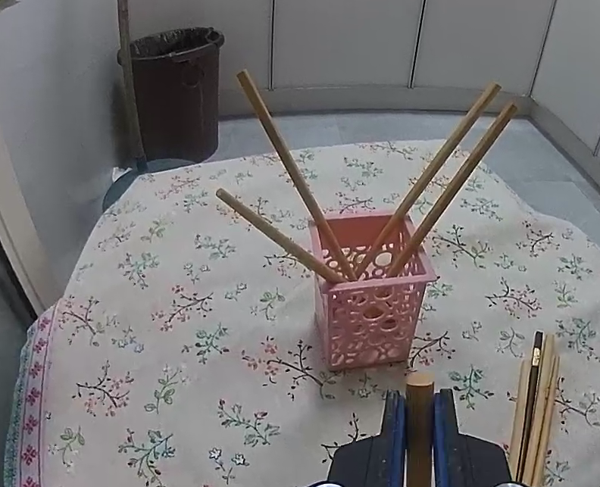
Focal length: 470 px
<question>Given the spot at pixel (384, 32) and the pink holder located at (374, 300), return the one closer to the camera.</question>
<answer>pink holder located at (374, 300)</answer>
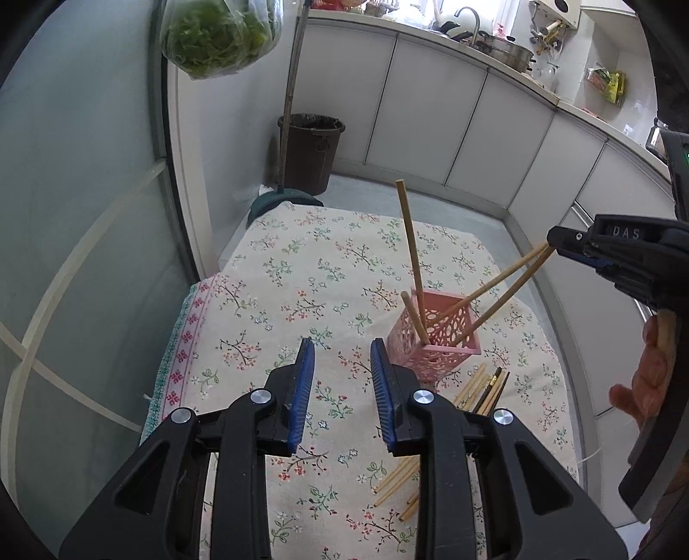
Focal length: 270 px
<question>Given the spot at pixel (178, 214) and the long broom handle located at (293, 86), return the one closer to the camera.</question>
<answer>spot at pixel (178, 214)</answer>
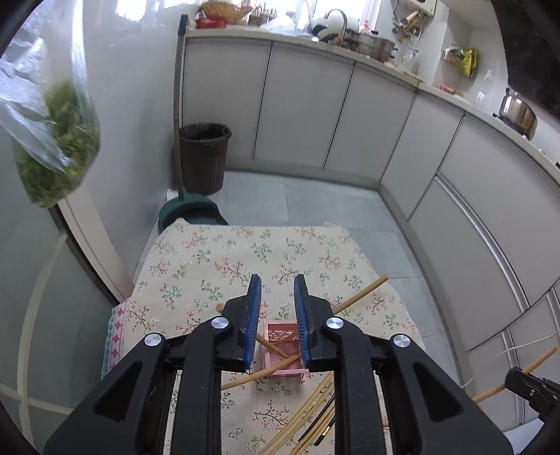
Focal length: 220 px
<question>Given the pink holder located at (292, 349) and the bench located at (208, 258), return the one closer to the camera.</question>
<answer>pink holder</answer>
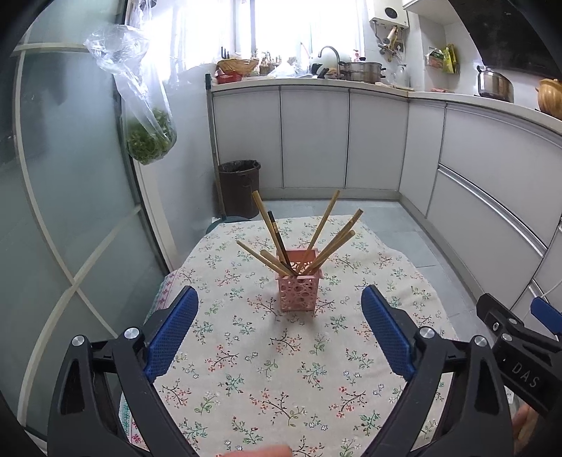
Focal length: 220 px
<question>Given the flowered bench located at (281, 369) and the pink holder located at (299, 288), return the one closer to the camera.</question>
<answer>flowered bench</answer>
